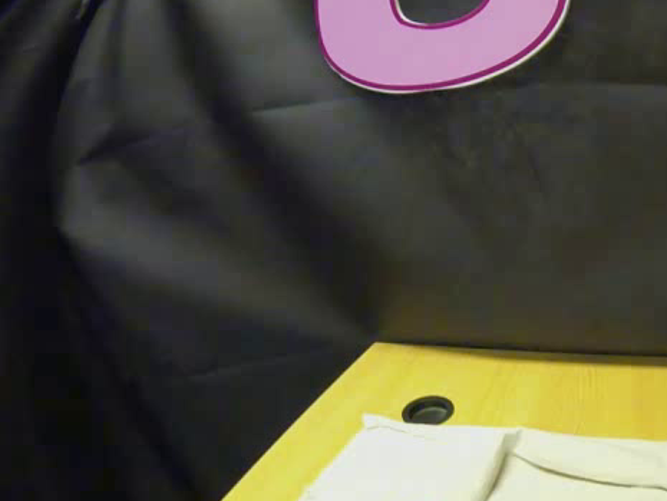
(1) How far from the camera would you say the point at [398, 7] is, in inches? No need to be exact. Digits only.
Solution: 9
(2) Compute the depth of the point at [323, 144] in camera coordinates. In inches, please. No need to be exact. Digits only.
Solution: 11
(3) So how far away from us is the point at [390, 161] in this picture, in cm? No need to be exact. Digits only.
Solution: 27
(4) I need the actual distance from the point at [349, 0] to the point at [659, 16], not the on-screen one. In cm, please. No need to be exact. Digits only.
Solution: 16
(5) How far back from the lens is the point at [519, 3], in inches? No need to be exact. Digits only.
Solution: 7
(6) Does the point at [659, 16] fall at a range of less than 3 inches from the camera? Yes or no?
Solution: No.
